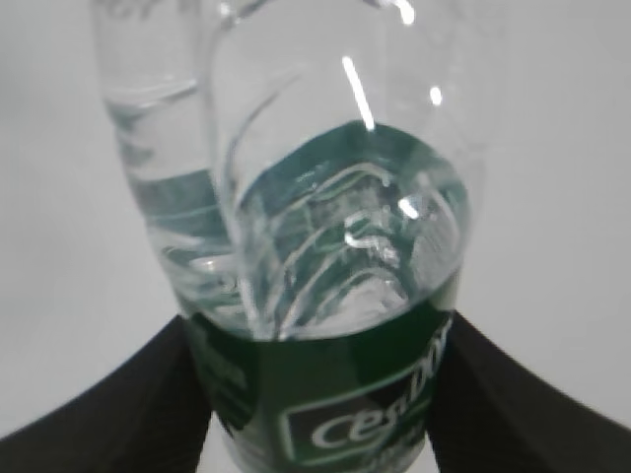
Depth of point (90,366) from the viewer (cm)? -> 31.1
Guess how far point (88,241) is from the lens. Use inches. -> 11.8
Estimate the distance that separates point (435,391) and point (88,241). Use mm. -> 259
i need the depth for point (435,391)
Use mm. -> 103
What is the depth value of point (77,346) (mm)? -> 299
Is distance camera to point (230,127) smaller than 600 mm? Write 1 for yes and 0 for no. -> 1
